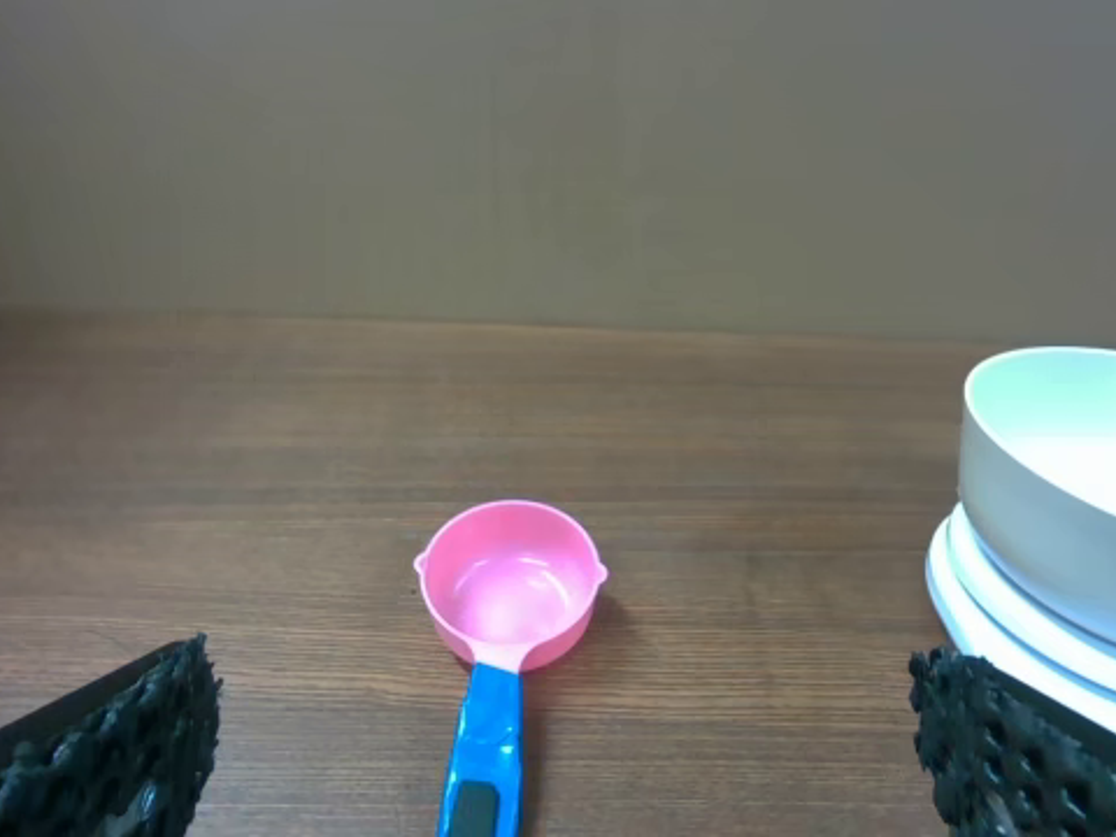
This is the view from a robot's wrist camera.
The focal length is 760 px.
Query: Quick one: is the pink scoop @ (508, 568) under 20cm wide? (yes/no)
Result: yes
